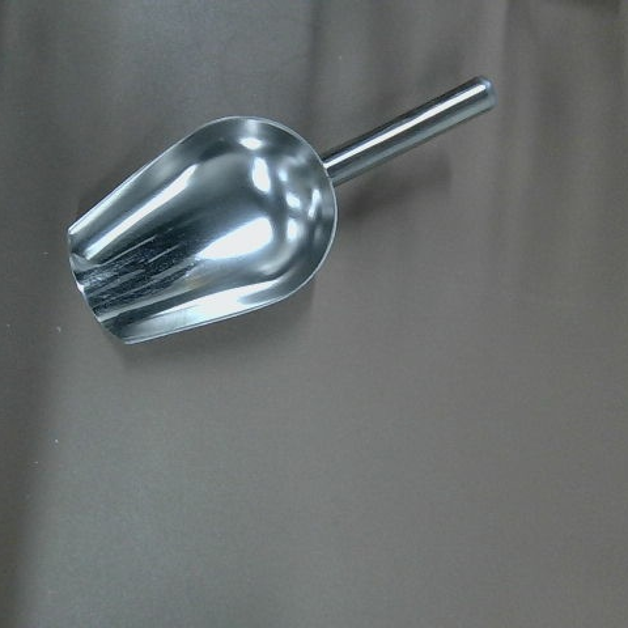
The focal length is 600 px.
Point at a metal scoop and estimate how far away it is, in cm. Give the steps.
Position in the image: (208, 242)
Opposite edges: (87, 304), (470, 79)
Apparent size = √((470 - 87)² + (304 - 79)²) = 444 px
Real size ≈ 23.8 cm
Depth = focal length · real size / apparent size = 600 · 23.8 / 444 = 32.2 cm
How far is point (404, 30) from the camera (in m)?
0.358
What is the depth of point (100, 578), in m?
0.346
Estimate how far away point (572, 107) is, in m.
0.371
